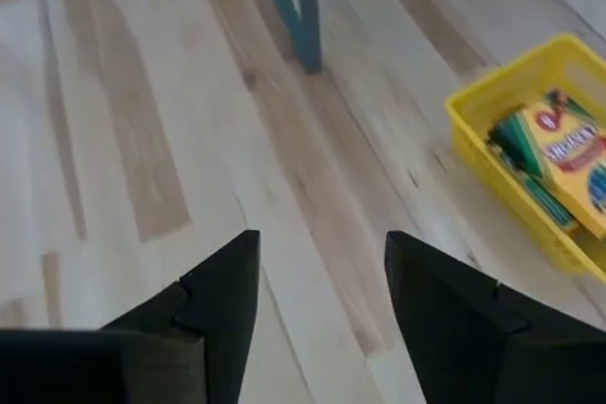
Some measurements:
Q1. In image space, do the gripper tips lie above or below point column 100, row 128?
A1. below

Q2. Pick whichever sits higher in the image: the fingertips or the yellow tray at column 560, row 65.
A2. the yellow tray at column 560, row 65

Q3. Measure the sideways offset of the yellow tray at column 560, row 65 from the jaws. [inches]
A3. right 7.9

